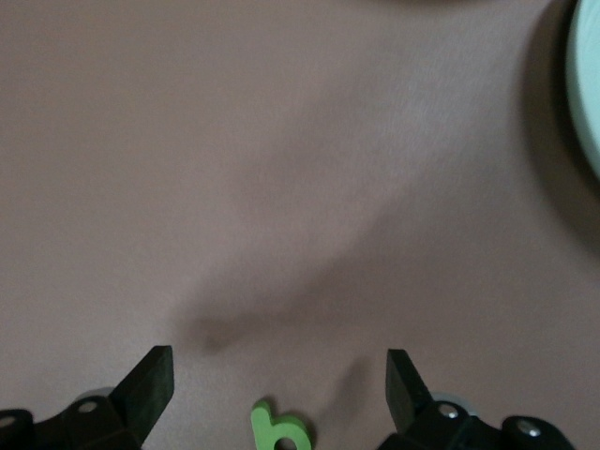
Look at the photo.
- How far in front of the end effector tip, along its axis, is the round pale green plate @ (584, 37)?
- 1.4 centimeters
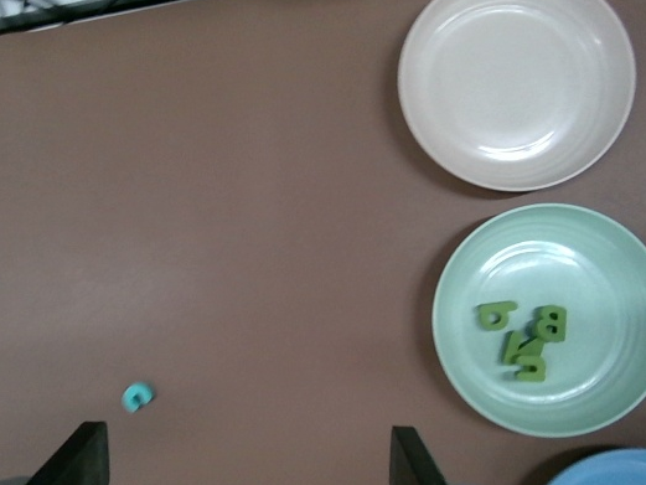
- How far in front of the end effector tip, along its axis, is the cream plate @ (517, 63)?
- 29.1 centimeters
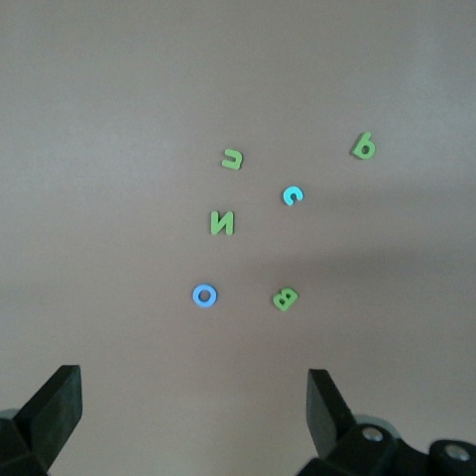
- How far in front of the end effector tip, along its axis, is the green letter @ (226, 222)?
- 37.0 centimeters
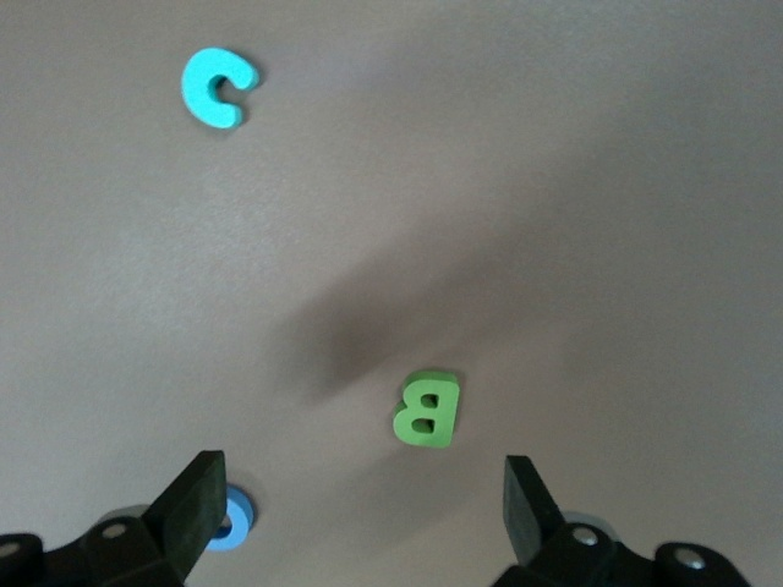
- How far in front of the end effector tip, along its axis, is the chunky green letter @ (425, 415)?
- 3.2 centimeters
